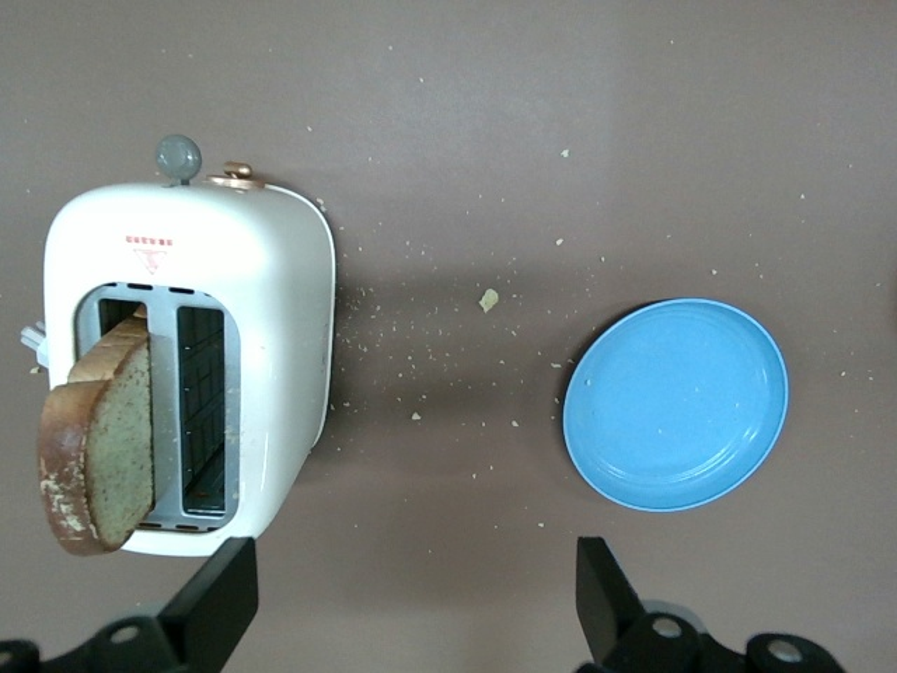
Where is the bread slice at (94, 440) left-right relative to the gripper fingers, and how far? 15.6 centimetres to the left.
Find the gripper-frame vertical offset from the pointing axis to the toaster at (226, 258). 9.5 centimetres up.
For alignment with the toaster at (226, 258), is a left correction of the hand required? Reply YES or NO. YES.
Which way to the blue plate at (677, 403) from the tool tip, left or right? Right.
